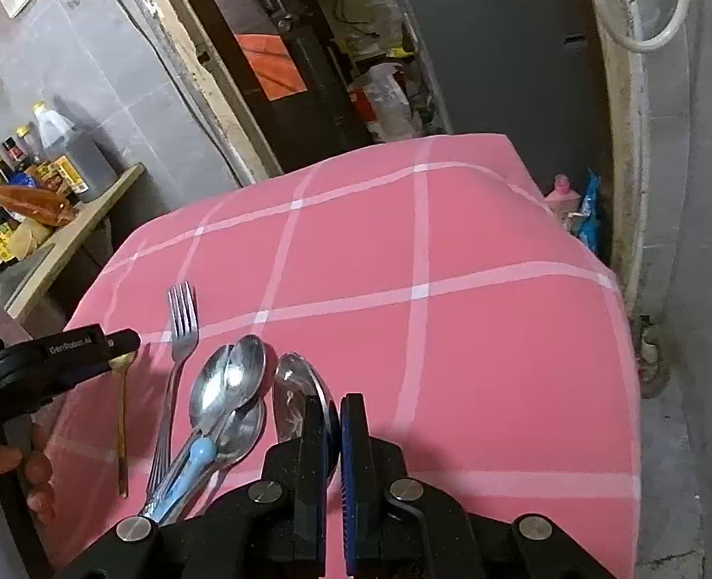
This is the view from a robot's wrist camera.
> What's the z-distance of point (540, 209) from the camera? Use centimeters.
around 23.8 centimetres
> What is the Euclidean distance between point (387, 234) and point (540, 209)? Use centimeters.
around 9.7 centimetres
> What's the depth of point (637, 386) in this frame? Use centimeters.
around 14.7 centimetres
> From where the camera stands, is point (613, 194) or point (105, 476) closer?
point (105, 476)
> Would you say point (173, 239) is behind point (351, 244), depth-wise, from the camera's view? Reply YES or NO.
YES
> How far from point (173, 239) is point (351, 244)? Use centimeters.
around 20.7 centimetres
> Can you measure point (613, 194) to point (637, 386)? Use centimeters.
around 77.6 centimetres
